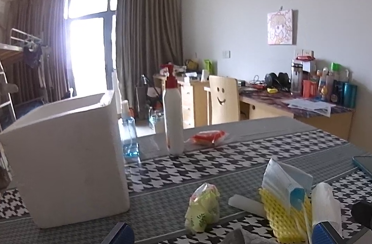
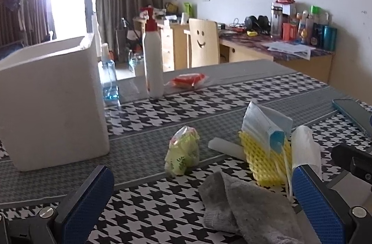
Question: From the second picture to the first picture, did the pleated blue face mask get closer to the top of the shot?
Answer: no

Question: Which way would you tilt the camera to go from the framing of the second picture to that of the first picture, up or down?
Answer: up

